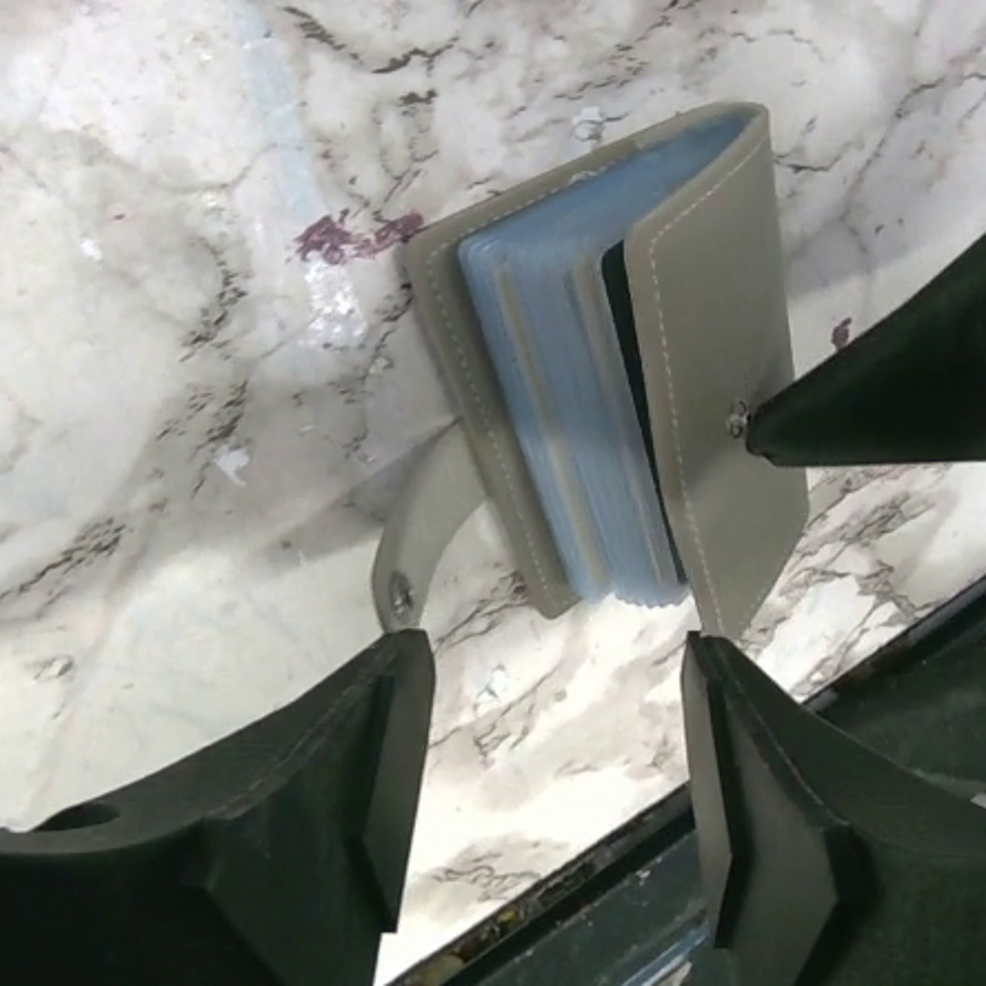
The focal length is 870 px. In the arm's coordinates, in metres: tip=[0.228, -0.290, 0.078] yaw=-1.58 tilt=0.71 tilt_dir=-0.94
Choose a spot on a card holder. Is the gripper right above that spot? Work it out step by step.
Card holder: at (693, 276)
Where the gripper would land: (428, 541)
Error right in the picture ≈ 0.043 m
Error up in the picture ≈ 0.055 m
Picture right, in the arm's axes = (cos(yaw), sin(yaw)) = (cos(-1.58), sin(-1.58)) = (-0.009, -1.000)
Picture up, in the arm's axes = (-sin(yaw), cos(yaw)) = (1.000, -0.009)
Move = error right × picture right + error up × picture up = 0.043 × (-0.009, -1.000) + 0.055 × (1.000, -0.009) = (0.055, -0.043) m
New position = tip + move = (0.228, -0.290) + (0.055, -0.043) = (0.283, -0.333) m
Length of the move = √(0.055² + (-0.043)²) = 0.070 m
Lined up (within 0.02 m)? 0.070 ≥ 0.02, so no
